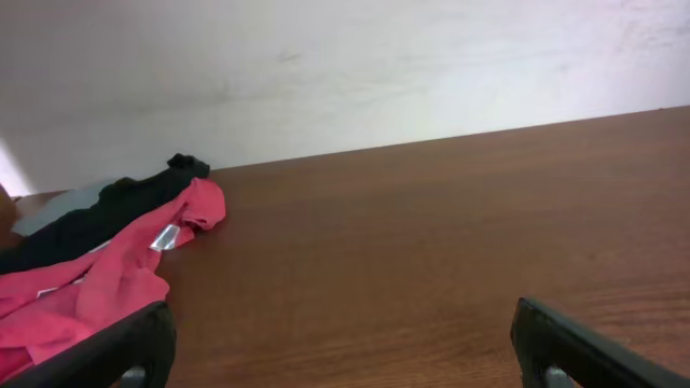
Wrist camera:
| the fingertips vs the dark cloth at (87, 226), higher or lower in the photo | lower |
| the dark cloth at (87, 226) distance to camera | 41.2 cm |
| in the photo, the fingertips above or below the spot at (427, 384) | above |
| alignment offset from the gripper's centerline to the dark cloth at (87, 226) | left by 30.7 cm / down by 14.4 cm |
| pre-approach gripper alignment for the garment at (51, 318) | left by 20.4 cm / down by 11.1 cm |
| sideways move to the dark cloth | left by 30.7 cm |
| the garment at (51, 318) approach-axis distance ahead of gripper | 10.7 cm |
